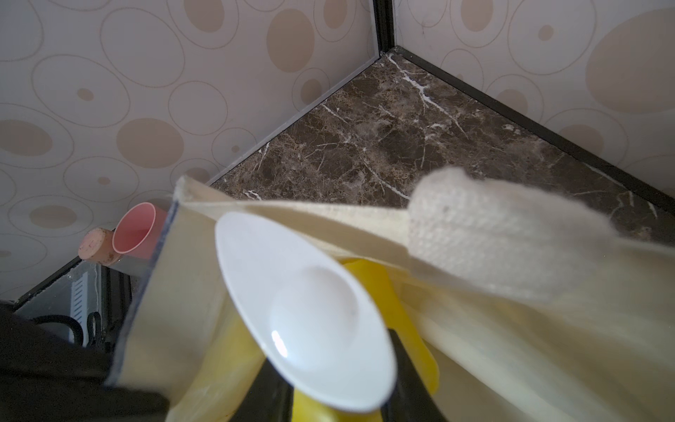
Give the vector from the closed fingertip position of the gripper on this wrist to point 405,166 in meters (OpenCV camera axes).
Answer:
(0.116, -0.118, 0.304)

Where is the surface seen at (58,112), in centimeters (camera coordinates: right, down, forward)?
(-42.8, -14.0, 36.3)

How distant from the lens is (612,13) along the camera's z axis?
0.850 ft

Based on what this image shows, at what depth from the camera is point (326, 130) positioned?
1.597ft

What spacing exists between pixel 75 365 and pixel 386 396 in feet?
0.318

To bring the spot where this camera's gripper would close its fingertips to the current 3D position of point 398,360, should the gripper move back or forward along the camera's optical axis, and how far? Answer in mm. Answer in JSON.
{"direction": "back", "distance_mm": 19}

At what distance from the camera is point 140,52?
0.371 meters

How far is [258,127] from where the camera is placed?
560 millimetres

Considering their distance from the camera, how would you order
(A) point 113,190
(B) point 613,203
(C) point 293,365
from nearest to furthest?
(C) point 293,365
(B) point 613,203
(A) point 113,190

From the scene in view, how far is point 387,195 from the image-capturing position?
15.16 inches

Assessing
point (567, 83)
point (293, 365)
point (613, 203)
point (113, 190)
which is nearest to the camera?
point (293, 365)

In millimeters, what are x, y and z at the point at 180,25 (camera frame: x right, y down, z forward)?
(-248, -274, 375)

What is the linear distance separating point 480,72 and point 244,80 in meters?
0.450

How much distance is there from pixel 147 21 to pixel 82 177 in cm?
28.8

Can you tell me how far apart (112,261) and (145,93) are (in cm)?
26.6

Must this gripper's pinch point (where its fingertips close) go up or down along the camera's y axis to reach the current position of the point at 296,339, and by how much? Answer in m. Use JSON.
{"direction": "up", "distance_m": 0.019}

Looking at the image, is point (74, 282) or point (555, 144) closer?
point (555, 144)

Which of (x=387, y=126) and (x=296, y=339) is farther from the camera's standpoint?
(x=387, y=126)

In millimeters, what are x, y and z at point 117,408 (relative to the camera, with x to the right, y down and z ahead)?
(-71, 61, 77)

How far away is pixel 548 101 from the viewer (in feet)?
1.184

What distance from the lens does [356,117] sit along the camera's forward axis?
0.478 meters

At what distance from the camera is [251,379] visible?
0.449 ft

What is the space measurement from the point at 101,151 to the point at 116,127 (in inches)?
2.14

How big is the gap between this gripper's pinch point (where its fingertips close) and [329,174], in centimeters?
35.8

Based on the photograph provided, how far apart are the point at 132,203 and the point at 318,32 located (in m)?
0.527

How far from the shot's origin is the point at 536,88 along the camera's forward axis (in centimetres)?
36.5

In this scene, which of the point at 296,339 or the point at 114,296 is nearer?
the point at 296,339
